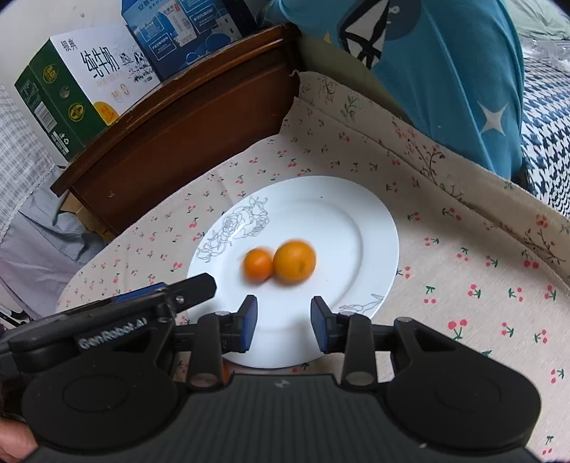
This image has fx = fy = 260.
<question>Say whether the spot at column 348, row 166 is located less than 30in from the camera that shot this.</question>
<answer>Yes</answer>
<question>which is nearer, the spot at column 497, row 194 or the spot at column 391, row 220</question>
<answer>The spot at column 497, row 194</answer>
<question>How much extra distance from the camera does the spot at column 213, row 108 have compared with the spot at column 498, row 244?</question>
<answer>8.1in</answer>
